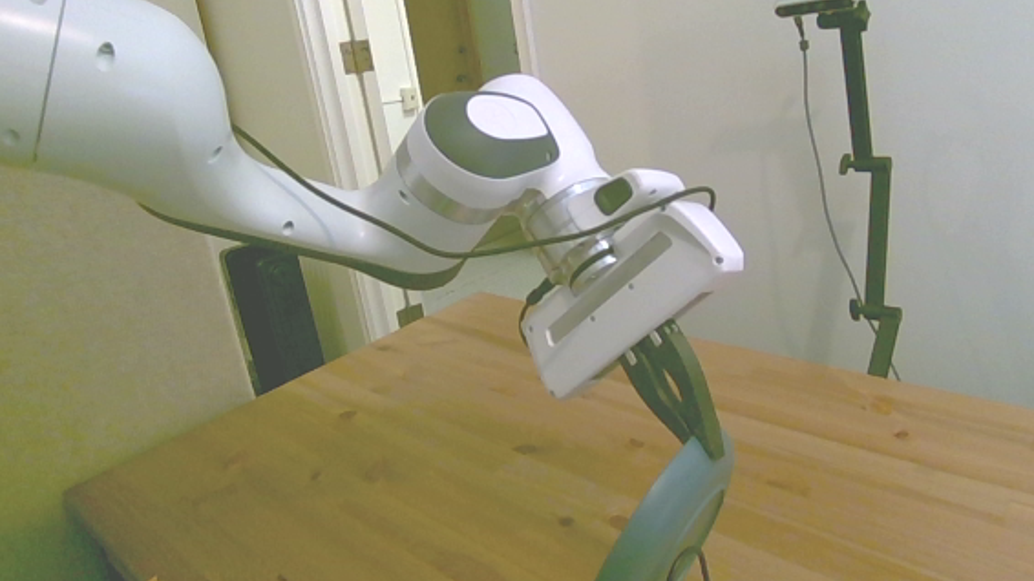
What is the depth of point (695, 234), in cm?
50.7
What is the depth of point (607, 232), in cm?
55.5
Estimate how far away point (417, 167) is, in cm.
51.9
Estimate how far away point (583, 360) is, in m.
0.57
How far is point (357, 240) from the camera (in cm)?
55.5
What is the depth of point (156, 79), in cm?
38.5
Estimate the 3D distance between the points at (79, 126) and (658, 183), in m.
0.36
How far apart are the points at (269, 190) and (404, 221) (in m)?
0.10
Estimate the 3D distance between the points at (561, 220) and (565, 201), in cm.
1.5
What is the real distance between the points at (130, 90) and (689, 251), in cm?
35.5
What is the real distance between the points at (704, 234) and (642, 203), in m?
0.05
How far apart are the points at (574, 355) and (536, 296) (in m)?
0.07
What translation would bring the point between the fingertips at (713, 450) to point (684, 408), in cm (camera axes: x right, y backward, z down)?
-2.1, -0.3, -3.0
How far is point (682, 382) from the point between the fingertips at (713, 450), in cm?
5.3
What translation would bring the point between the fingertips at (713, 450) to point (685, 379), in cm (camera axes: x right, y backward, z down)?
-1.9, -0.3, -5.1
